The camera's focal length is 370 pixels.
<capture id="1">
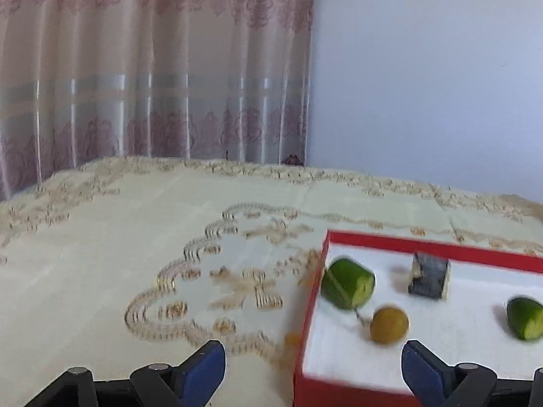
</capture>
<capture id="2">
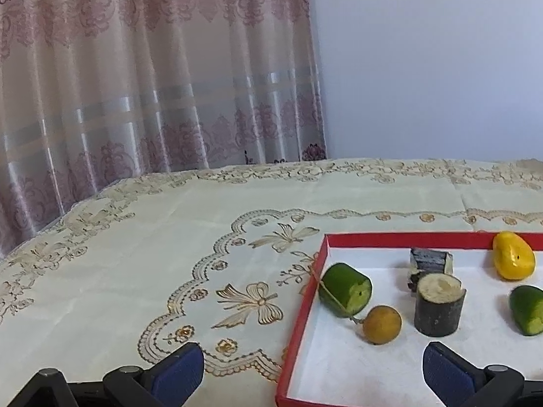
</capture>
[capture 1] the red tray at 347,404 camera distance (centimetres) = 18.0
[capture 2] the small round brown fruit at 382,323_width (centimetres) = 3.0
